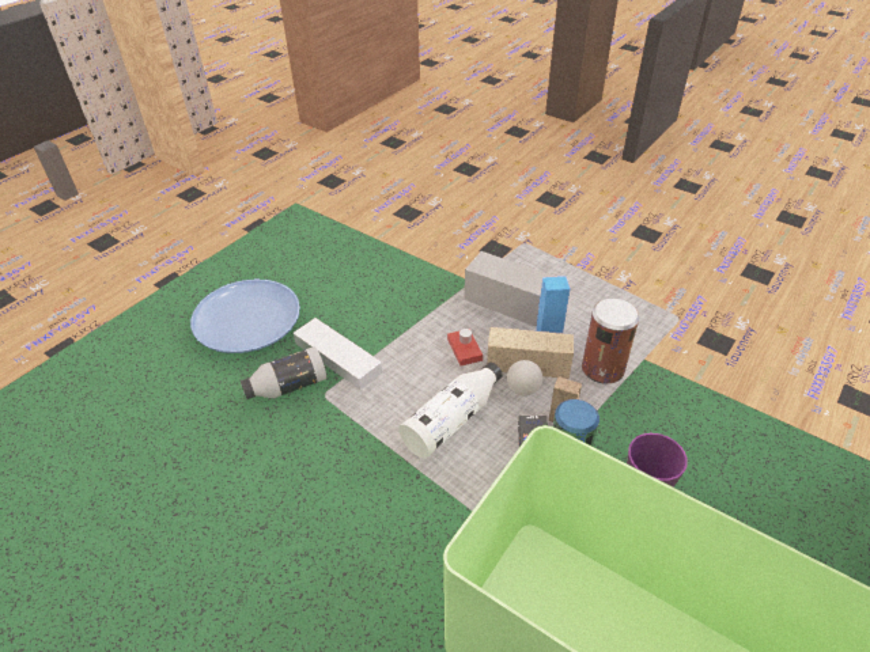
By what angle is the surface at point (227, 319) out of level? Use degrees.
0°
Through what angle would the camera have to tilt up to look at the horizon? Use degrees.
44°
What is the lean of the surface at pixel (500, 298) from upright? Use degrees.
0°
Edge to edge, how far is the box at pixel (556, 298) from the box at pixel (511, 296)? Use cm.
1.3 cm
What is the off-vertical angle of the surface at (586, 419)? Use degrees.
89°
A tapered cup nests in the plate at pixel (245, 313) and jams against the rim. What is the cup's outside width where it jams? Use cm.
17.3 cm
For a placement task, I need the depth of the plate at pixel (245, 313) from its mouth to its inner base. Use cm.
1.8 cm
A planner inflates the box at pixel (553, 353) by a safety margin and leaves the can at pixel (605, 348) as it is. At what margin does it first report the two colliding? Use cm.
1.9 cm
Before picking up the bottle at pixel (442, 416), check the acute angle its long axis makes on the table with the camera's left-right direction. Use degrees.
47°
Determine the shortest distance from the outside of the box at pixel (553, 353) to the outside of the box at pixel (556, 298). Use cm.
2.5 cm
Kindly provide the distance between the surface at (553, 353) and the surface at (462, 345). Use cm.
15.0 cm
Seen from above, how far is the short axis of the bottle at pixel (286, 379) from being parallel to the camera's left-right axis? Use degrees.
64°
